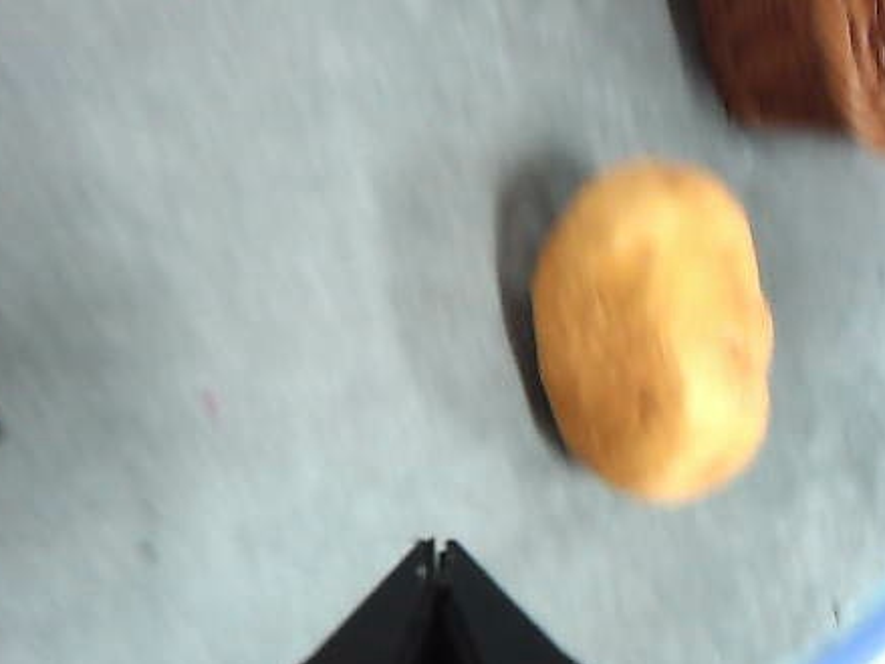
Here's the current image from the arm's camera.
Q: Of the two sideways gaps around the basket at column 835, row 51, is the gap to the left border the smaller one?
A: no
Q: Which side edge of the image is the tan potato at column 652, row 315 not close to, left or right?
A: left
